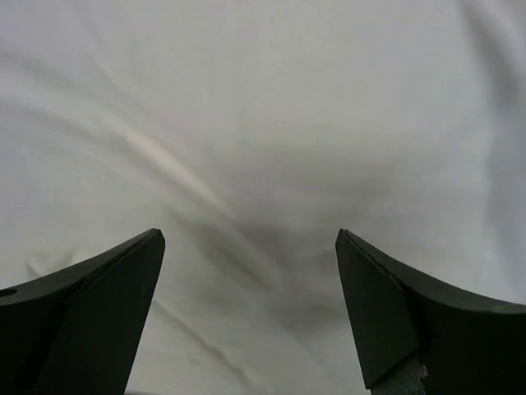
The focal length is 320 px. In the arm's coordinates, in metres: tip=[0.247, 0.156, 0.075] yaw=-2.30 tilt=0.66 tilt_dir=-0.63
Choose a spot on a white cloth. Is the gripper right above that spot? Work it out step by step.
White cloth: pixel (249, 127)
Spot straight below the gripper: (261, 206)
Gap right in the picture: about -0.006 m
Gap up in the picture: about 0.049 m
Picture right, in the arm's axes = (cos(yaw), sin(yaw)) = (cos(-2.30), sin(-2.30)) = (-0.666, -0.746)
Picture up, in the arm's axes = (-sin(yaw), cos(yaw)) = (0.746, -0.666)
Move = gap right * picture right + gap up * picture up = -0.006 * (-0.666, -0.746) + 0.049 * (0.746, -0.666) = (0.041, -0.028) m
Target = tip + move = (0.247, 0.156) + (0.041, -0.028) = (0.288, 0.128) m
Length of the move = sqrt(0.041^2 + (-0.028)^2) = 0.050 m
Lined up (within 0.02 m)? 0.050 >= 0.02, so no
